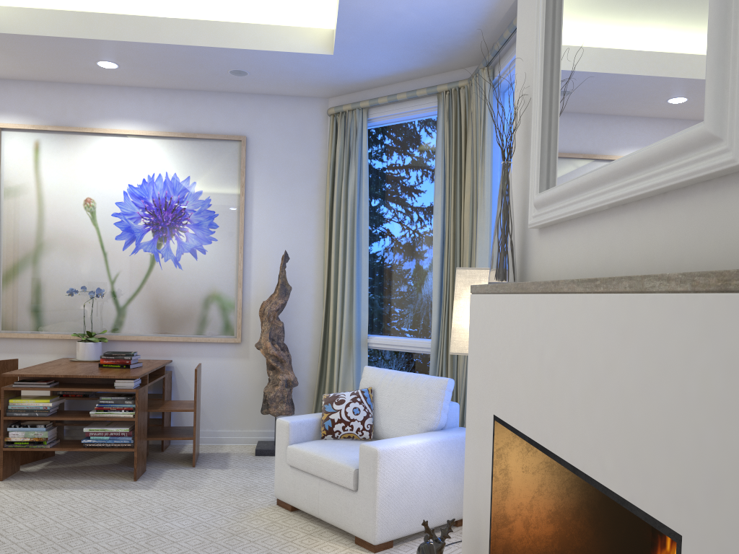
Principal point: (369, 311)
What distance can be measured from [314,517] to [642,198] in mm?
2434

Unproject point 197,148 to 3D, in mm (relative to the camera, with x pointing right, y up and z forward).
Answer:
(-1210, 1141, 4491)

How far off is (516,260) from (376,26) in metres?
2.02

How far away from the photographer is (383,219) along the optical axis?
4.37m

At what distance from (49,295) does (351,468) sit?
9.17 ft

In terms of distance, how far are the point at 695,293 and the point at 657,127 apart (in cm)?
40

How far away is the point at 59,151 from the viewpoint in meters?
4.40

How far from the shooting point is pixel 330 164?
447cm

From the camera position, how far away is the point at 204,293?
452 centimetres

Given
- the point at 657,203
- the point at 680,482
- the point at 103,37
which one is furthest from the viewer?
the point at 103,37

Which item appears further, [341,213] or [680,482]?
[341,213]

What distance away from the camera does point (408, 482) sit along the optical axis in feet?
9.19

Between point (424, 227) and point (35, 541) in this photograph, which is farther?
point (424, 227)

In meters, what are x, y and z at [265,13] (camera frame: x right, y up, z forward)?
(-0.61, 1.76, 3.78)

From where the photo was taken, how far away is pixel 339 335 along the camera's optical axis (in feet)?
14.4

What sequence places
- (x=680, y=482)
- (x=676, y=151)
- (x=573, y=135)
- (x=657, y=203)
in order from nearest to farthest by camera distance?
1. (x=680, y=482)
2. (x=676, y=151)
3. (x=657, y=203)
4. (x=573, y=135)

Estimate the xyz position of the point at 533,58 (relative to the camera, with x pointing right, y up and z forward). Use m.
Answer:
(0.46, 0.70, 1.78)

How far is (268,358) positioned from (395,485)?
1.81 meters

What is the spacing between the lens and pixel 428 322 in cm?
415

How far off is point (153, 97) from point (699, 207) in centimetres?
423

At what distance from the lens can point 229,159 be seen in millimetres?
4513

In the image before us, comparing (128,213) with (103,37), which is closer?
(103,37)

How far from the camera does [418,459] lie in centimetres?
284
